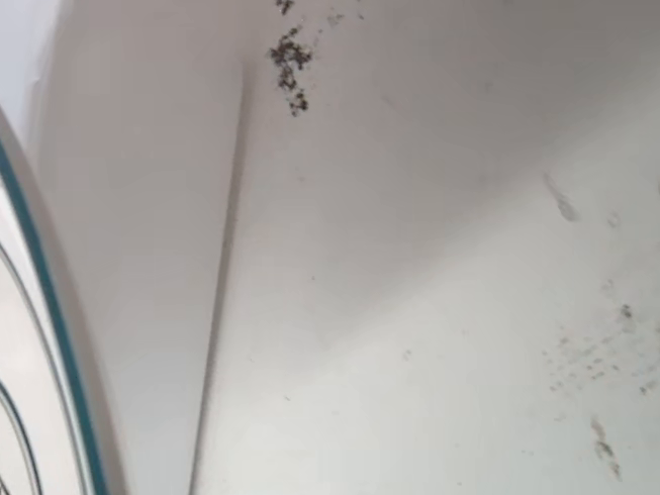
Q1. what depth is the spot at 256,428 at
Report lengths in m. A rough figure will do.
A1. 0.36 m.

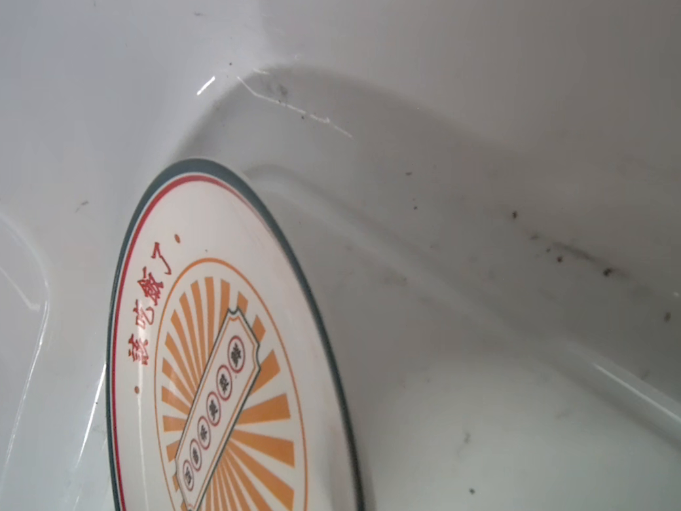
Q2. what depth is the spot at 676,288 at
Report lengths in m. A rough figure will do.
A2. 0.10 m.

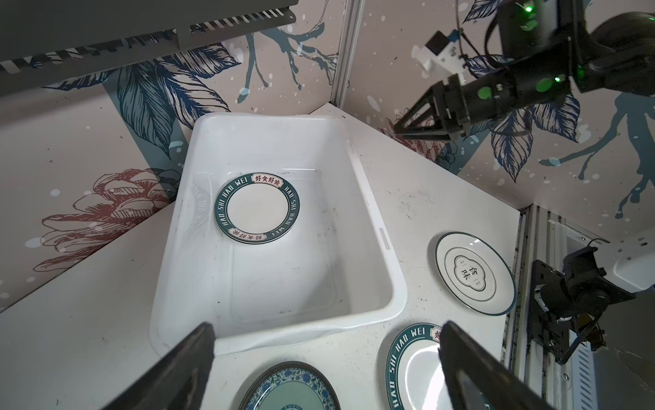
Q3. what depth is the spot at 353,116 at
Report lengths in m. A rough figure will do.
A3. 0.91 m.

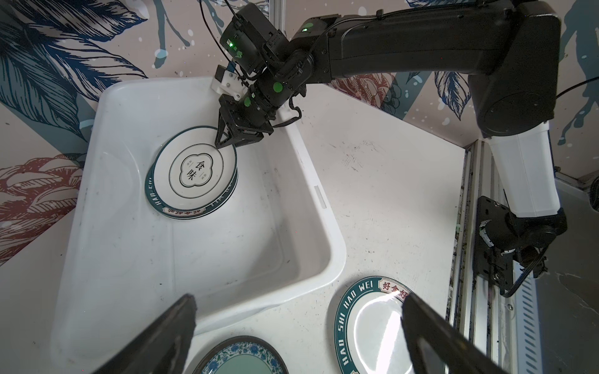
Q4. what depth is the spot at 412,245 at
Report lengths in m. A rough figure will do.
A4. 0.45 m.

